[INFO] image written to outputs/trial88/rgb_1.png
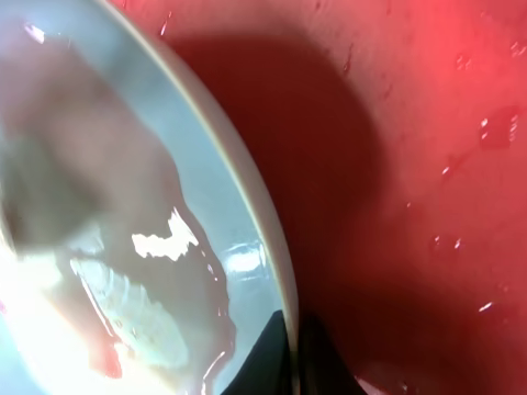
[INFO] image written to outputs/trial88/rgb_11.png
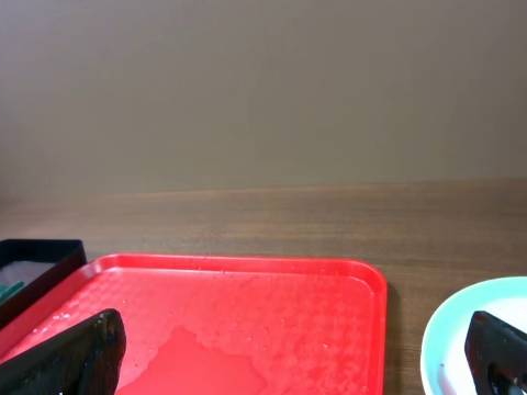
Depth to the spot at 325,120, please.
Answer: The spot at 325,120 sits about 588 mm away.
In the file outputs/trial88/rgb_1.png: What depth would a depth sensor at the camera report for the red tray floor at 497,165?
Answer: Roughly 64 mm from the viewpoint.
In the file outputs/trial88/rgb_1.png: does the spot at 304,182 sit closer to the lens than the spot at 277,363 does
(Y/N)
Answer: N
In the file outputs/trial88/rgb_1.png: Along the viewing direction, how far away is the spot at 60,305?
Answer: Roughly 155 mm from the viewpoint.
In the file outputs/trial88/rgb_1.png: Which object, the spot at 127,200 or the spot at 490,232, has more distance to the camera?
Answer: Looks like the spot at 127,200.
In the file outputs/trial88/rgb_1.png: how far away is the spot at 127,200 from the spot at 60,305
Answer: Estimated: 68 mm.
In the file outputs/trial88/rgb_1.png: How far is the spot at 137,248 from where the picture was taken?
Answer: Estimated at 123 mm.
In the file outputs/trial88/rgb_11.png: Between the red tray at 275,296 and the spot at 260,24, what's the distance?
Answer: Around 412 mm.
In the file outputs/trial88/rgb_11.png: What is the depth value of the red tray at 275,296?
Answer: Approximately 389 mm.
